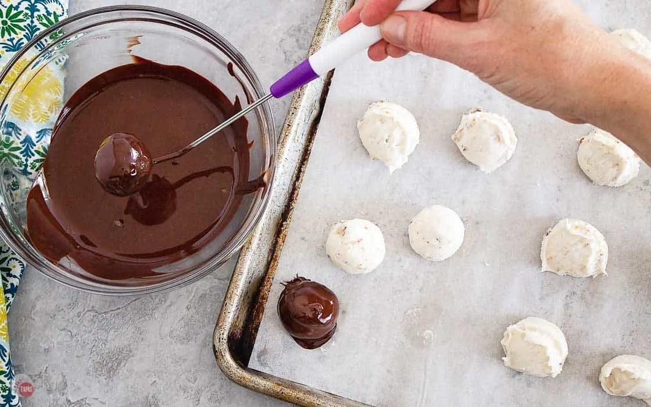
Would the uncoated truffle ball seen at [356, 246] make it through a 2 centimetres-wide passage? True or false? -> false
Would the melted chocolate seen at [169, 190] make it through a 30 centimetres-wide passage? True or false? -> true
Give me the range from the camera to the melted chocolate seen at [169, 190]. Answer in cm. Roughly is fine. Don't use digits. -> forty centimetres
